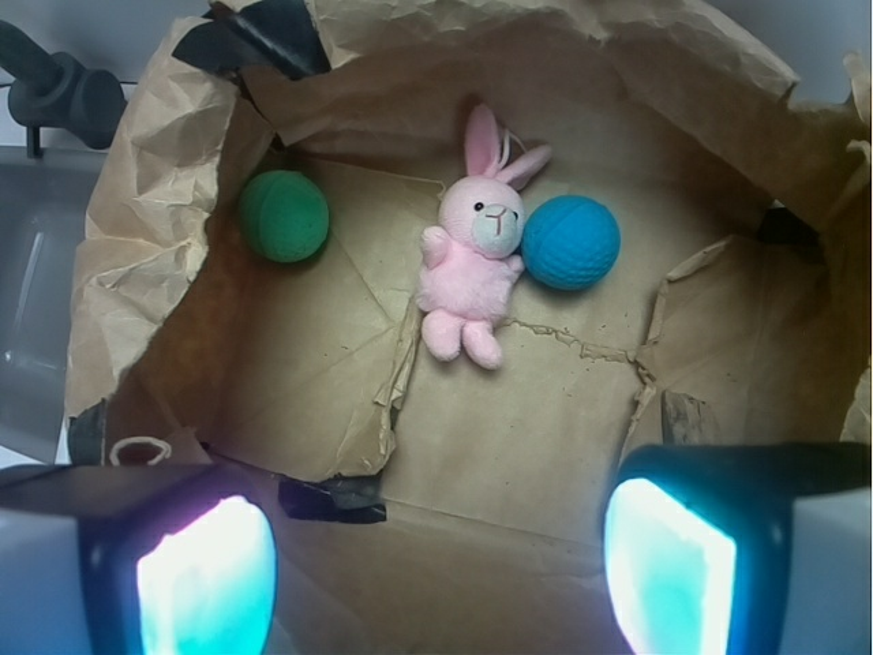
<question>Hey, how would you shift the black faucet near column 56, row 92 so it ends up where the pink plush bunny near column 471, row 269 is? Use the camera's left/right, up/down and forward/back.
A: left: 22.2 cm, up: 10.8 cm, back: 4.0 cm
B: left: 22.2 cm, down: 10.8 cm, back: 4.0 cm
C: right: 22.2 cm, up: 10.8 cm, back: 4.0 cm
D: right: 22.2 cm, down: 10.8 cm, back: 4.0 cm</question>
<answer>D</answer>
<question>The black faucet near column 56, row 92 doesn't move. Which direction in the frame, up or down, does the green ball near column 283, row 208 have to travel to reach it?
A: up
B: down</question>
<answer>A</answer>
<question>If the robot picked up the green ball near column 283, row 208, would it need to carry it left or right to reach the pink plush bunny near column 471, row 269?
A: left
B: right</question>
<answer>B</answer>
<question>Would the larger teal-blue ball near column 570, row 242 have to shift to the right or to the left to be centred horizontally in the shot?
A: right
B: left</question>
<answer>B</answer>
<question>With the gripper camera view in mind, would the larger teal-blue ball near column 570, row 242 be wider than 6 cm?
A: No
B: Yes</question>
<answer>A</answer>
